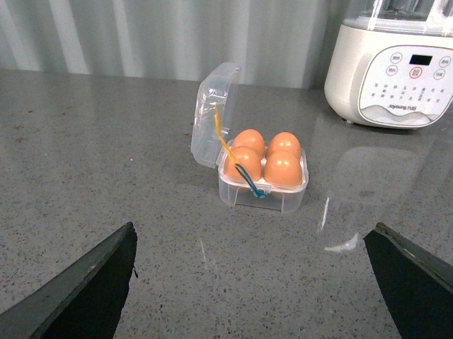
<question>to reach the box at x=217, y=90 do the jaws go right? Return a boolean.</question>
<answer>False</answer>
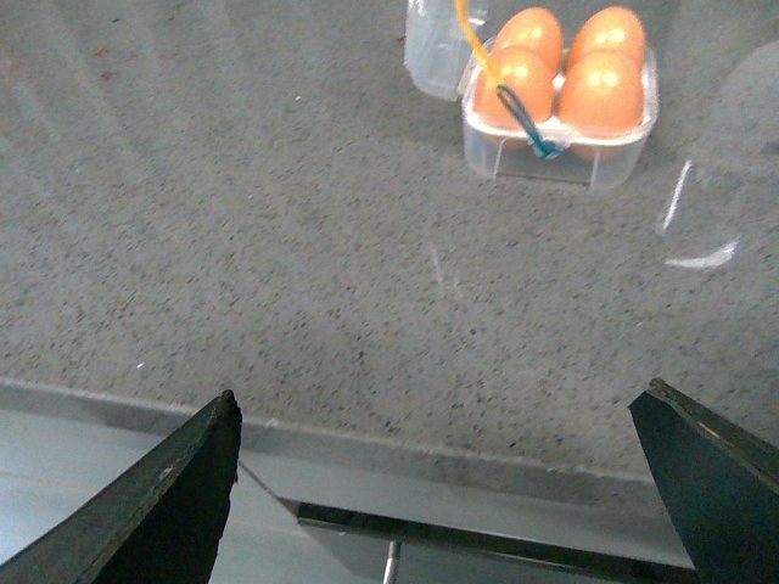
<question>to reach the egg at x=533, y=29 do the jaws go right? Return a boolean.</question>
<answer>True</answer>
